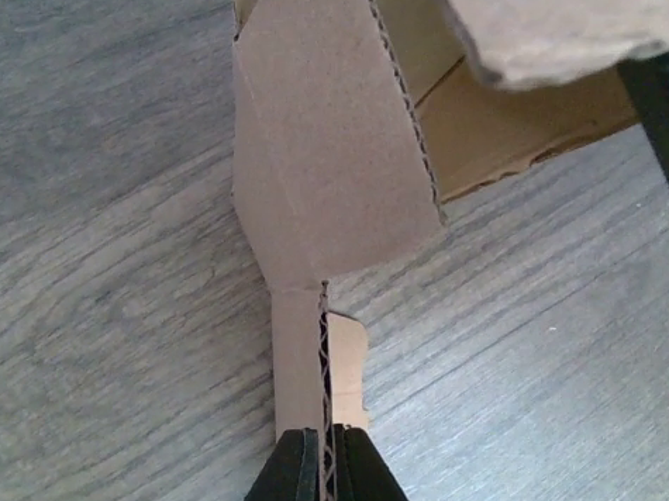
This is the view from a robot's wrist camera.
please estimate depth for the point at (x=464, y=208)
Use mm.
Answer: Roughly 301 mm
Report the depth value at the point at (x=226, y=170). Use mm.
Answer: Roughly 277 mm
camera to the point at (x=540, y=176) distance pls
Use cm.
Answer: Roughly 31.2 cm
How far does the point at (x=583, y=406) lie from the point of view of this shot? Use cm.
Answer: Roughly 30.6 cm
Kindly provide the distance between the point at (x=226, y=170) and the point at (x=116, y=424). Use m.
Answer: Roughly 0.133 m
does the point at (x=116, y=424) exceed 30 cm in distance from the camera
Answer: No
